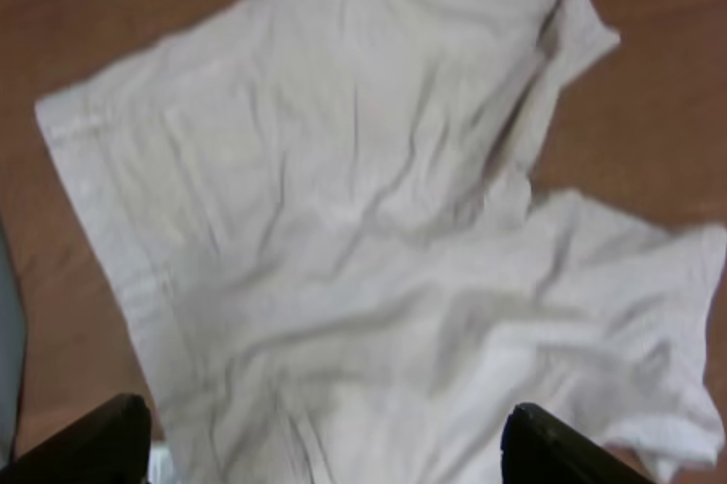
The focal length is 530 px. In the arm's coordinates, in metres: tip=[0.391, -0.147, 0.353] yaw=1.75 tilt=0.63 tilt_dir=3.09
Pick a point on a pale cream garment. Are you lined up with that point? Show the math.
Pale cream garment: at (366, 297)
Where the gripper would land if lowered straight down: (259, 339)
Gap right in the picture: about 0.093 m
Gap up in the picture: about 0.038 m
Picture right, in the arm's axes = (cos(yaw), sin(yaw)) = (cos(1.75), sin(1.75)) = (-0.178, 0.984)
Picture up, in the arm's axes = (-sin(yaw), cos(yaw)) = (-0.984, -0.178)
Move = gap right * picture right + gap up * picture up = 0.093 * (-0.178, 0.984) + 0.038 * (-0.984, -0.178) = (-0.054, 0.085) m
Target = tip + move = (0.391, -0.147) + (-0.054, 0.085) = (0.337, -0.062) m
Length of the move = sqrt((-0.054)^2 + 0.085^2) = 0.101 m
Lined up (within 0.02 m)? 0.101 >= 0.02, so no
